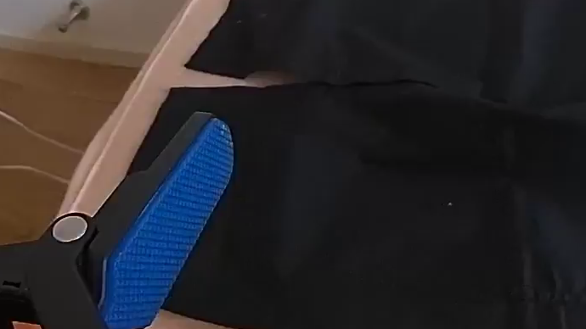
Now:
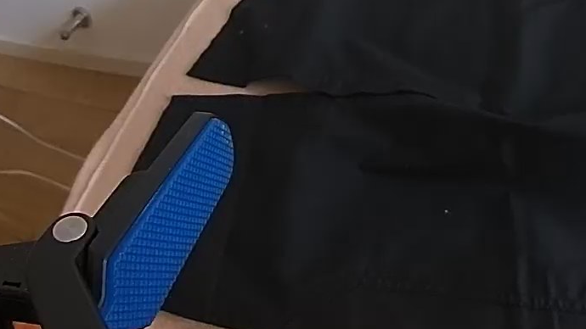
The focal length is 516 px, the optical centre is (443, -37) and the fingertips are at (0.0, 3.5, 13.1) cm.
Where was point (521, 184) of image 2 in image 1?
[523, 175]
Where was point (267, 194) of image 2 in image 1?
[266, 188]
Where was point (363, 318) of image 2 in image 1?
[364, 315]
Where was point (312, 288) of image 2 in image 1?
[312, 284]
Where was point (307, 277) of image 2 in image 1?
[306, 273]
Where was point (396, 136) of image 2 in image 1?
[396, 126]
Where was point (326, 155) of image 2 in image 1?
[325, 147]
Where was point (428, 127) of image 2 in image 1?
[429, 118]
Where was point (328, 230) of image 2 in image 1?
[328, 224]
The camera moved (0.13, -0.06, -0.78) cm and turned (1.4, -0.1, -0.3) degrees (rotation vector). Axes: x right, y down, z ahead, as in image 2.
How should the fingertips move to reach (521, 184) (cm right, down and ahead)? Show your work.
In image 1: (523, 175)
Lens distortion: too large to triangulate
Depth by eye ≈ 30.6 cm
Right of the camera ≈ 4.9 cm
Down from the camera ≈ 14.1 cm
Offset = (right, down, depth) - fingertips = (4.9, 14.1, 30.6) - (0.0, 3.5, 13.1) = (4.9, 10.6, 17.5) cm
Is that point where the fingertips would close? no
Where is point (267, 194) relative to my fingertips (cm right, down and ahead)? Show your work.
In image 1: (266, 188)
Lens distortion: too large to triangulate
Depth by eye ≈ 30.4 cm
Right of the camera ≈ -11.7 cm
Down from the camera ≈ 15.4 cm
Offset = (right, down, depth) - fingertips = (-11.7, 15.4, 30.4) - (0.0, 3.5, 13.1) = (-11.7, 11.9, 17.3) cm
Is that point where the fingertips would close? no
